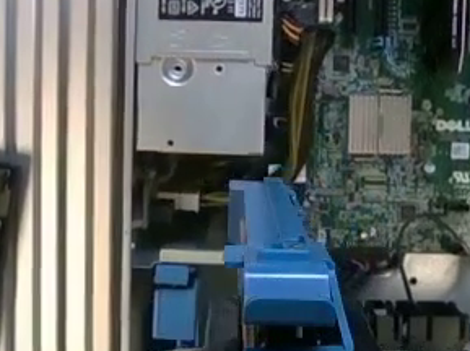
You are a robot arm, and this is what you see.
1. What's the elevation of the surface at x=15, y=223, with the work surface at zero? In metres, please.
0.000 meters
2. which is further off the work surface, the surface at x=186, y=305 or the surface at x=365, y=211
the surface at x=186, y=305
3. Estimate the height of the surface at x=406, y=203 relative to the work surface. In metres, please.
0.015 meters
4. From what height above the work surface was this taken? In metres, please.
0.478 meters
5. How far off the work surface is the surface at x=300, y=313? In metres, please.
0.360 meters
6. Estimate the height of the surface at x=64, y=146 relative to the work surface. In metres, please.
0.000 meters
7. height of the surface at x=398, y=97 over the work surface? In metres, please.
0.021 meters
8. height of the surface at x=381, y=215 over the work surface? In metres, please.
0.016 meters
